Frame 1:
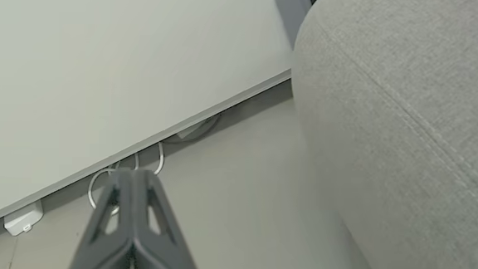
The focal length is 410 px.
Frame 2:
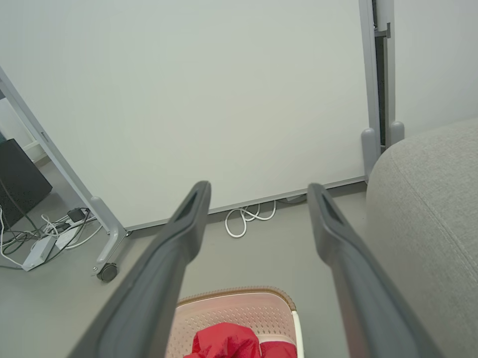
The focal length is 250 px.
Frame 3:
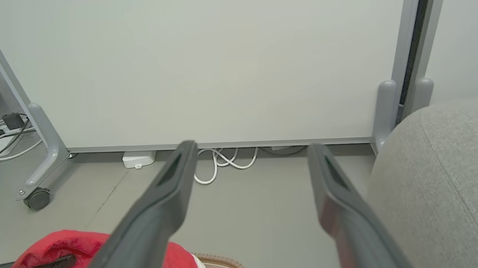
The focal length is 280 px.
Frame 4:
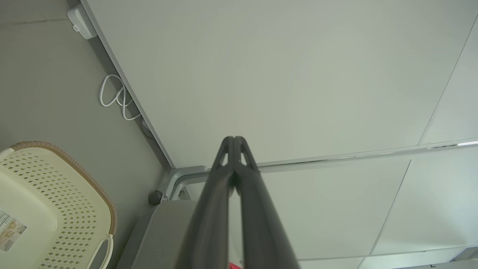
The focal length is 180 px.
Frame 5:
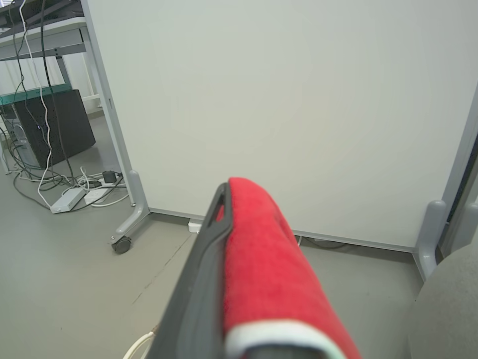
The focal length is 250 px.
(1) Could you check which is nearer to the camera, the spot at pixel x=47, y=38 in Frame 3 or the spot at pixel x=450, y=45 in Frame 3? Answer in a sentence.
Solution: From the camera's viewpoint, the closer of the spot at pixel x=47, y=38 in Frame 3 and the spot at pixel x=450, y=45 in Frame 3 is the spot at pixel x=450, y=45 in Frame 3.
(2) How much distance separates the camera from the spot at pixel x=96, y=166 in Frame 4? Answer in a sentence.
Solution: The spot at pixel x=96, y=166 in Frame 4 is at a depth of 22.7 inches.
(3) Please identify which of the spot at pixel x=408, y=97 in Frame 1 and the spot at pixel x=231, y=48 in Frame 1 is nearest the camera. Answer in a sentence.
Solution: Of the spot at pixel x=408, y=97 in Frame 1 and the spot at pixel x=231, y=48 in Frame 1, the lower depth value goes to the spot at pixel x=408, y=97 in Frame 1.
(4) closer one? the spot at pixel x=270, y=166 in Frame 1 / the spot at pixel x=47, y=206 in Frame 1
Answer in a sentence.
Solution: The spot at pixel x=270, y=166 in Frame 1 and the spot at pixel x=47, y=206 in Frame 1 differ in depth, and the closer of them is the spot at pixel x=270, y=166 in Frame 1.
